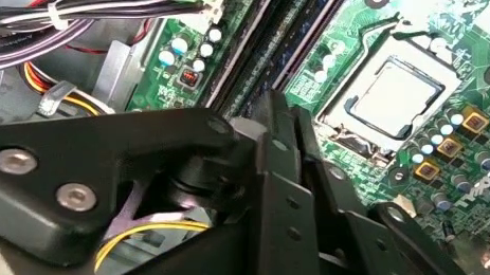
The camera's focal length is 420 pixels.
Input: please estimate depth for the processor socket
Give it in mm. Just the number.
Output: 209
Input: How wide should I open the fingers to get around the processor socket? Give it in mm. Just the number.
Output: 57
